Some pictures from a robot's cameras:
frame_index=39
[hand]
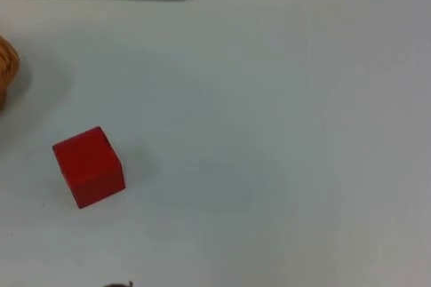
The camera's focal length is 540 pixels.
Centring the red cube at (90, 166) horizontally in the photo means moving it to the right.
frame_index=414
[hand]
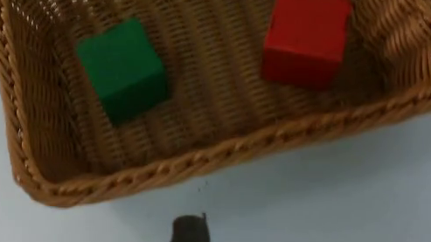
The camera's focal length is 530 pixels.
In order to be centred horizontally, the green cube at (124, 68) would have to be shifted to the right.
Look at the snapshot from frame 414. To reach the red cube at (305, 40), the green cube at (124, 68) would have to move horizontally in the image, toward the right.
